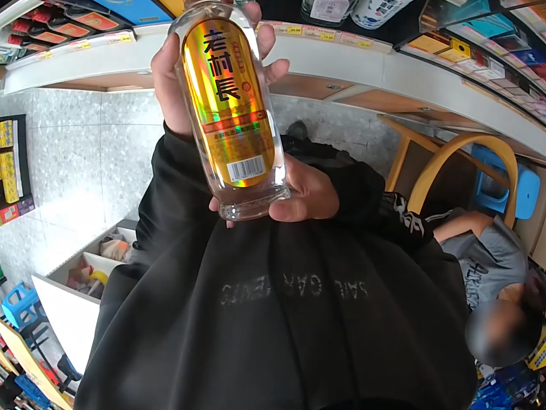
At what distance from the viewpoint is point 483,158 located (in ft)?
3.872

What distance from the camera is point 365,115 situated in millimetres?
1269

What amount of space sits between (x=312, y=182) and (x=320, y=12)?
0.349 m

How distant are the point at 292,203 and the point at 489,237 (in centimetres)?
82.9

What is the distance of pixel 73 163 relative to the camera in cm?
136.6

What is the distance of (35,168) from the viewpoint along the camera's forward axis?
1344 mm

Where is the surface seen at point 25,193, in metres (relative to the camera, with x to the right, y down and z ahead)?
(-1.936, -0.068, 1.337)

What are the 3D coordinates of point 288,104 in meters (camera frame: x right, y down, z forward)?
(0.086, -0.511, 1.252)

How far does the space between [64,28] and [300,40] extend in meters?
0.534

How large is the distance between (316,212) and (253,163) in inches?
3.01

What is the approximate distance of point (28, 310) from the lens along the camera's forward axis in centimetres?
180.2

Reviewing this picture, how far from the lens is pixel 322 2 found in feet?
1.090

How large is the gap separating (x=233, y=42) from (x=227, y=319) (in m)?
0.217

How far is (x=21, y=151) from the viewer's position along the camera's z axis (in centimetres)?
123.3

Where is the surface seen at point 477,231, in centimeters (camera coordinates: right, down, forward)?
(70.9, 9.6, 68.0)

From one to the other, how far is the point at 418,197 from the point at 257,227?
0.633 m

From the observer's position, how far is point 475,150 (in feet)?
4.145

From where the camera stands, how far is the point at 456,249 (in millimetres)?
749
